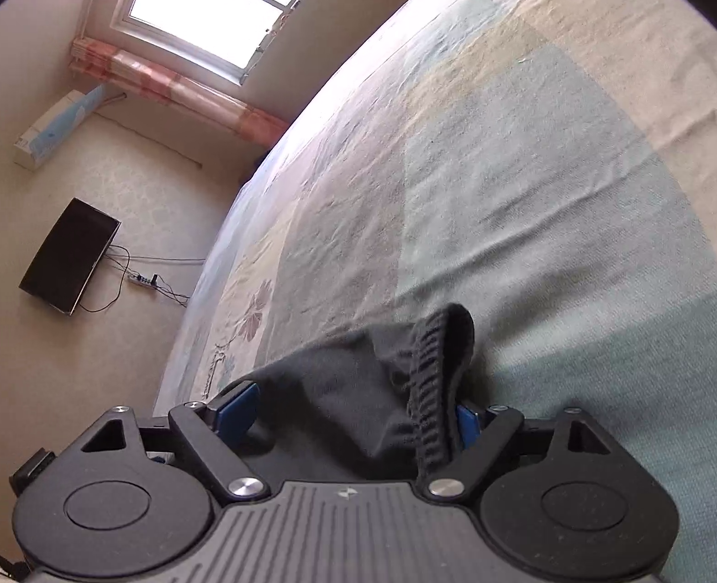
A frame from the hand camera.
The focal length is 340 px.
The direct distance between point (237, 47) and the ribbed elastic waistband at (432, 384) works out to 2.87 m.
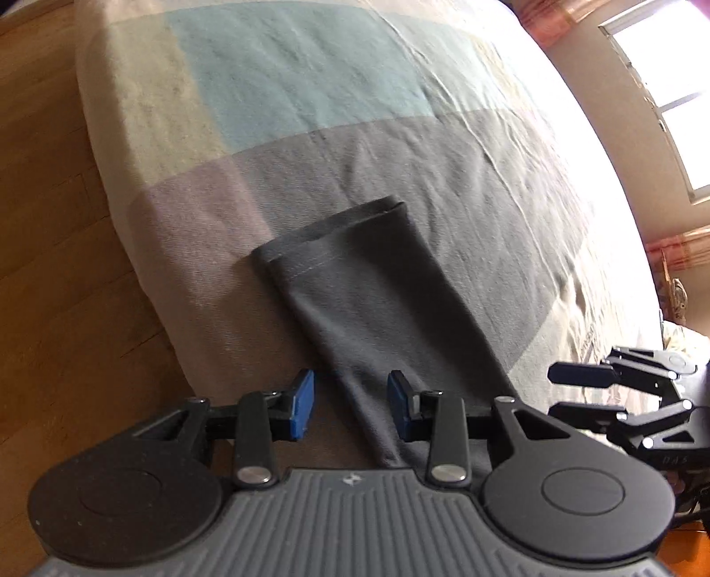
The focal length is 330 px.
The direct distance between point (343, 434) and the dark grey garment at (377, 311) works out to 0.07 m.
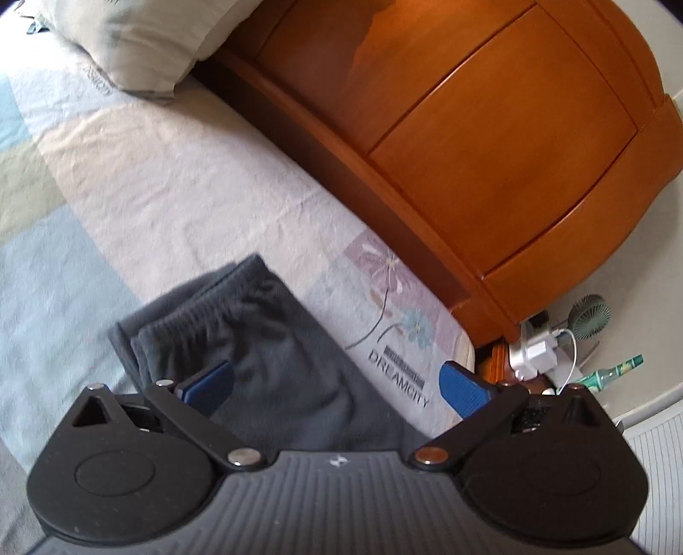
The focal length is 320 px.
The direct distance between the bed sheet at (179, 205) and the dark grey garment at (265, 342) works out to 0.17 m.
